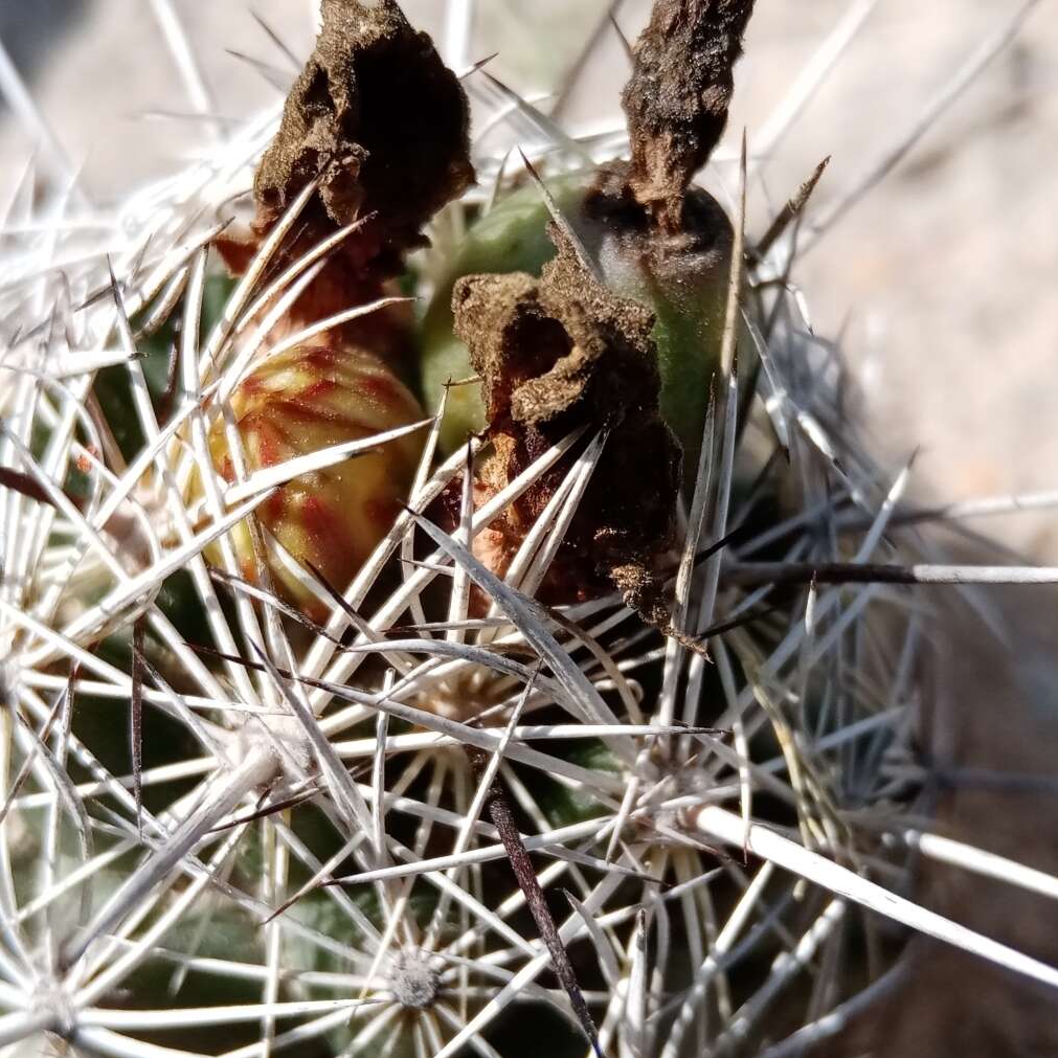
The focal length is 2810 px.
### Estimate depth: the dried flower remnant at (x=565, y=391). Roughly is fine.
approx. 4 in

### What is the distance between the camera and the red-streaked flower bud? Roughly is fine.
approx. 5 in

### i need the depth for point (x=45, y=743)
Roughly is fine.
approx. 5 in

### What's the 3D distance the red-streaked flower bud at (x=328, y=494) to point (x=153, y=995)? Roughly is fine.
approx. 1 in

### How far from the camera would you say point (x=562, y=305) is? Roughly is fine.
approx. 4 in

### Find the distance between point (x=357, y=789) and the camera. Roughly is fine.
approx. 5 in

